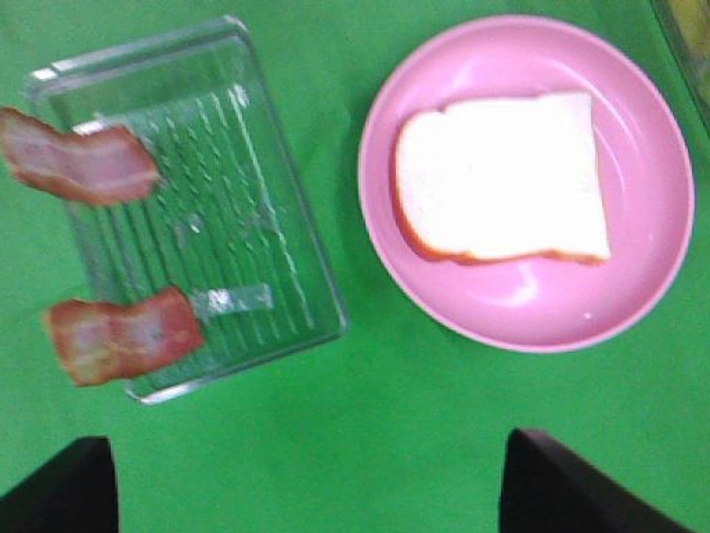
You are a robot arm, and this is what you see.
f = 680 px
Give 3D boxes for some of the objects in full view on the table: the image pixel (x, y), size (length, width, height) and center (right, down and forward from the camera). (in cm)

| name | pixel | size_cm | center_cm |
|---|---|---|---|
| pink plate | [644, 165] | [20.9, 20.8, 3.5] | [10.7, -5.1, 45.6] |

